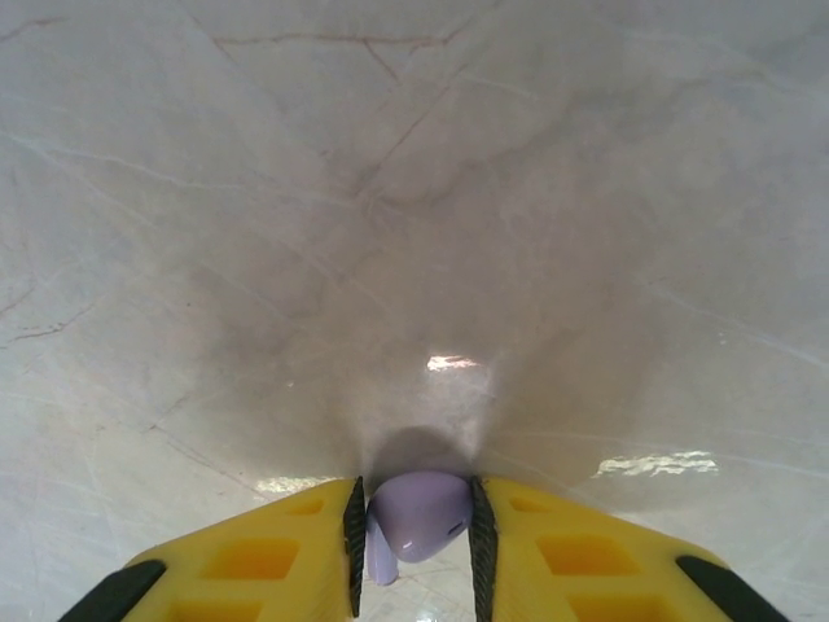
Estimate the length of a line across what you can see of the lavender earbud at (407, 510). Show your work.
Physical size ~ 1.6 cm
Edge pixels: (387, 480), (435, 553)
Size in pixels = sqrt((435 - 387)**2 + (553 - 480)**2) = 87 px
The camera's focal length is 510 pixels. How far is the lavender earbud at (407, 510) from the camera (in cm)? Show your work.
Distance from the camera = focal length * physical size / size in pixels = 510 * 1.6 / 87 = 9.4 cm
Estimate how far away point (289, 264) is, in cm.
7.2
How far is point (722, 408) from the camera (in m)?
0.076
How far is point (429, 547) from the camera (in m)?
0.090
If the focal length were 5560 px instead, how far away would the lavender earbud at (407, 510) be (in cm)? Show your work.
Distance from the camera = focal length * physical size / size in pixels = 5560 * 1.6 / 87 = 102.3 cm
